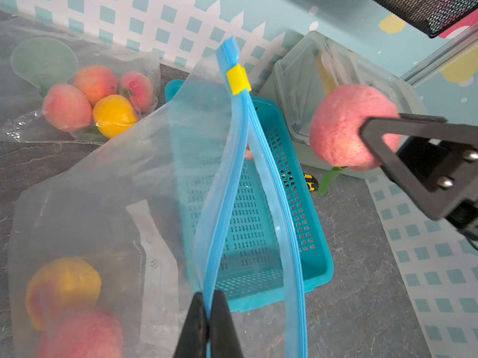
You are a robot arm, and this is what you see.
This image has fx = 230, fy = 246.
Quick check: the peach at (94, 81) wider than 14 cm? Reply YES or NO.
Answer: NO.
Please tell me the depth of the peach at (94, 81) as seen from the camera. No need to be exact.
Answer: About 0.40 m.
